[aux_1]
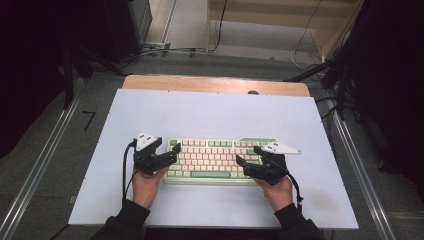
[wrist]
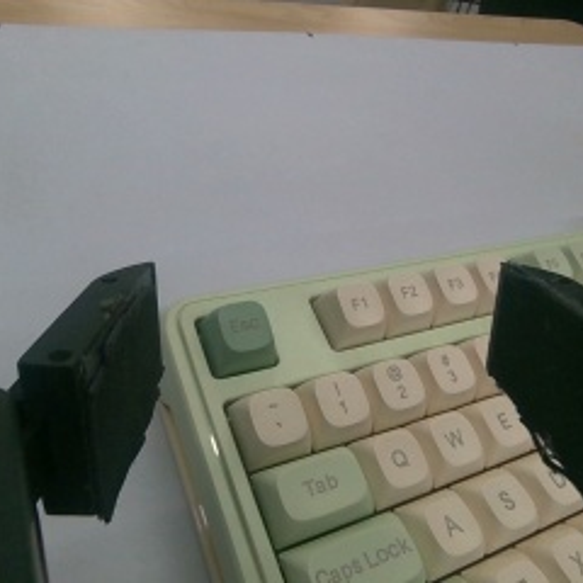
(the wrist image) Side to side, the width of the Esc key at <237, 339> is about 0.8 inches.
